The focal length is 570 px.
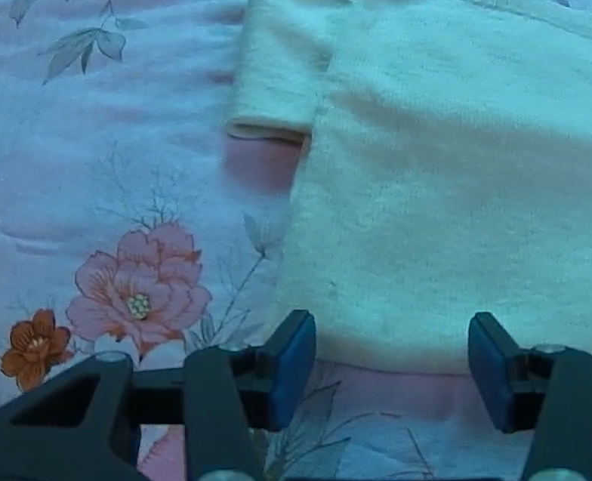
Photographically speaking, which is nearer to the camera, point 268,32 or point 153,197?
point 153,197

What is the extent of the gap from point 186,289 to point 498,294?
0.406ft

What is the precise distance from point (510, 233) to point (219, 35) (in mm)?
200

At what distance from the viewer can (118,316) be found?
212 mm

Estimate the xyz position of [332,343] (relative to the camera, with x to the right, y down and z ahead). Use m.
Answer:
(0.013, 0.037, 0.201)

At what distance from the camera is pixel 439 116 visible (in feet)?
0.855

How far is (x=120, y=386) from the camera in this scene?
91 mm

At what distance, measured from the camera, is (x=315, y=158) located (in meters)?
0.247

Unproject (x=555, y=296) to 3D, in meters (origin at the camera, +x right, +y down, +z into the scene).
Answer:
(0.105, 0.025, 0.212)

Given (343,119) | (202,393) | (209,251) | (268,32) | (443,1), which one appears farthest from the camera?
(443,1)

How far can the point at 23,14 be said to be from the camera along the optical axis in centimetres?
33.8

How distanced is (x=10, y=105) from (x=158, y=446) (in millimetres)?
213

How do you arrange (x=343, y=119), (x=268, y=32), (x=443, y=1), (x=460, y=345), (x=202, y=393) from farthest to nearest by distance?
(x=443, y=1)
(x=268, y=32)
(x=343, y=119)
(x=460, y=345)
(x=202, y=393)

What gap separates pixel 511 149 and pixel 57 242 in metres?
0.214

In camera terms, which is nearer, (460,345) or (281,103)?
(460,345)

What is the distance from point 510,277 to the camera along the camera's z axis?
8.55 inches

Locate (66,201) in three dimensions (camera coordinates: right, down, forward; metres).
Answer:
(-0.107, -0.016, 0.246)

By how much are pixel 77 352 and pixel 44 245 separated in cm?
5.6

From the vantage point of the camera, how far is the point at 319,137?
0.830 feet

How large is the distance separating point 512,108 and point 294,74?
0.373 ft

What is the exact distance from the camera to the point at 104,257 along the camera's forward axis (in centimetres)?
22.9

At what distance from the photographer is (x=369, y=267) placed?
0.219m

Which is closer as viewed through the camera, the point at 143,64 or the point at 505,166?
the point at 505,166
